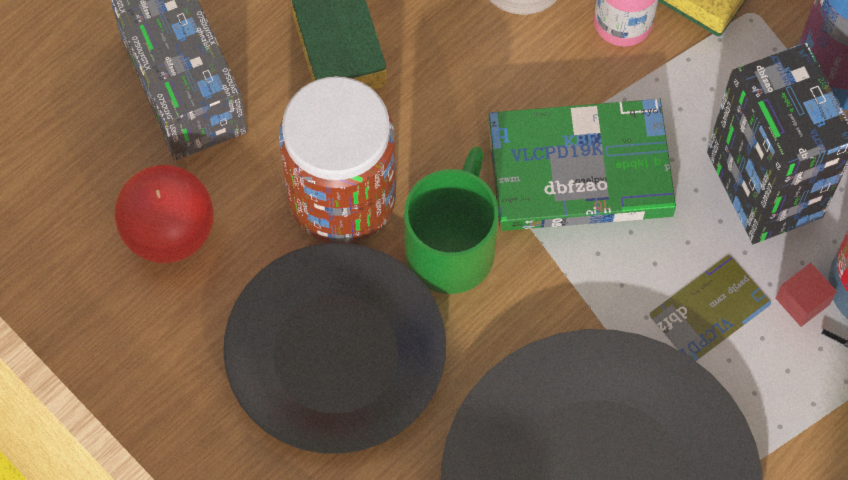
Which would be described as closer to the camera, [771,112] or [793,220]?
[771,112]

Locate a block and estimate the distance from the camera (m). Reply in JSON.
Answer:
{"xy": [805, 294], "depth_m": 1.701}

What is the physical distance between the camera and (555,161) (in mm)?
1753

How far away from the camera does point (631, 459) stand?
1679 millimetres

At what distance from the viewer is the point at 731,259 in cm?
174.5

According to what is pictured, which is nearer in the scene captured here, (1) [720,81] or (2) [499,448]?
(2) [499,448]

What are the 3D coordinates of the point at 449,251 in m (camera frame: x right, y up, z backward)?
(0.021, -0.009, -1.745)

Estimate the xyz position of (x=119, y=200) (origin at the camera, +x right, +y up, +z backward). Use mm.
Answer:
(-242, 31, -1705)

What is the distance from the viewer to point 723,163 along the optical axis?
5.727 feet

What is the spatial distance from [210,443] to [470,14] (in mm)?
433

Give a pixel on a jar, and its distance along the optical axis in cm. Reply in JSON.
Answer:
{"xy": [338, 160], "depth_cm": 162.3}

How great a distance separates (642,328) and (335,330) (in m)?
0.247

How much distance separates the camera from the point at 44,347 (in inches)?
67.66

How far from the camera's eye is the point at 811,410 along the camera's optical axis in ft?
5.573

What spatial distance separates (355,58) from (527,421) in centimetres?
33.4

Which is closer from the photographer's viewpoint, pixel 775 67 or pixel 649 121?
pixel 775 67

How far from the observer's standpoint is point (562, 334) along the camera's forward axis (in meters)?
1.696

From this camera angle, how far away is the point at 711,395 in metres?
1.682

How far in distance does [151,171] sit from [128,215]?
0.134 ft
